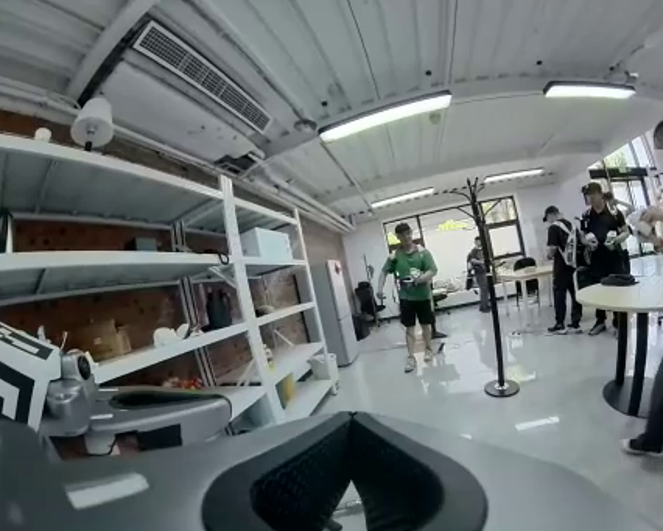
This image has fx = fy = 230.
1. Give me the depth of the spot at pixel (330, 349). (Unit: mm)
2919mm.
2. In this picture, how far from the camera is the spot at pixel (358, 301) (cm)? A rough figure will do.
537cm.
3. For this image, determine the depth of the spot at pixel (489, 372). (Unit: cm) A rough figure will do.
166cm.
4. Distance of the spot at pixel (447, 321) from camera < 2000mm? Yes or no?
No.
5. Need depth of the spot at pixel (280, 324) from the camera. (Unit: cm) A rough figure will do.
266cm.
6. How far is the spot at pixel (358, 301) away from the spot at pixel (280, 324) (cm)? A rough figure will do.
298cm.
